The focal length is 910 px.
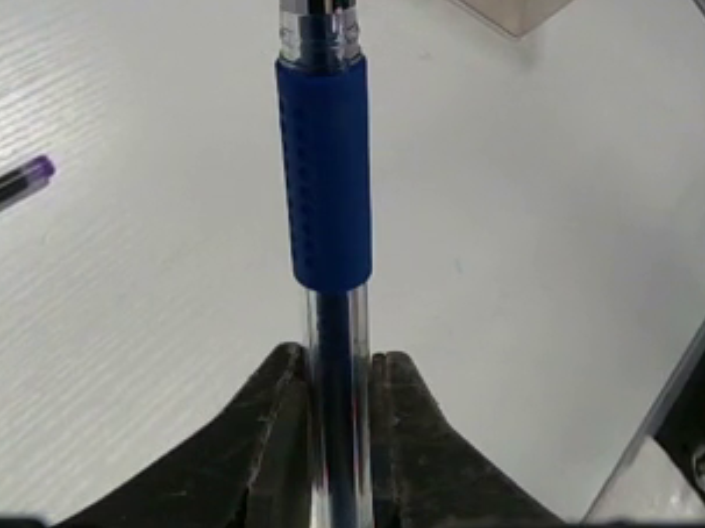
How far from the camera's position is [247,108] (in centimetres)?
43.4

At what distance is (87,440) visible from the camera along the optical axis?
1.128 ft

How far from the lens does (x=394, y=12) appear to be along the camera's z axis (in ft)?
1.673

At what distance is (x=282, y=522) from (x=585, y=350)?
0.444 meters

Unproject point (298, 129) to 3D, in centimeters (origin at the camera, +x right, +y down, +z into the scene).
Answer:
(-0.6, -1.5, 10.4)

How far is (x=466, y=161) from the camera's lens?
504 millimetres

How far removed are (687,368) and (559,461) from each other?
0.129m

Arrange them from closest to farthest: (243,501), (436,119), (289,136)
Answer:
(243,501), (289,136), (436,119)

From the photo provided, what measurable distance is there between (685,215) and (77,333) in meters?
0.416

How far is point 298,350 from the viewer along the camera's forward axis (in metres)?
0.143

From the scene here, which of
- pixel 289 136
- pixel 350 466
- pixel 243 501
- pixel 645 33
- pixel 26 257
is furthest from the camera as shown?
pixel 645 33

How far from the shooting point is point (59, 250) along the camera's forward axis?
0.362 metres

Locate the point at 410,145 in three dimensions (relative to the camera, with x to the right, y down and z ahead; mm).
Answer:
(31, -63, 484)

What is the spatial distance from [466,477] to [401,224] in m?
0.375

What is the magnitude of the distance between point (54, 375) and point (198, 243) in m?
0.086

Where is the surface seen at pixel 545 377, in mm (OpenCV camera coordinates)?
(103, 61, 484)

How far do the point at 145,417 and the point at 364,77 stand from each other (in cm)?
28.0

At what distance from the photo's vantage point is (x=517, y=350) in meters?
0.480

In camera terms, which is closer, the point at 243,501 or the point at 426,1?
the point at 243,501

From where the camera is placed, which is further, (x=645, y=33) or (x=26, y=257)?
(x=645, y=33)

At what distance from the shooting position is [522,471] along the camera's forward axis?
17.87 inches

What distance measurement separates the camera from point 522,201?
1.699 feet

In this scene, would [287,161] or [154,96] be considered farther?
[154,96]
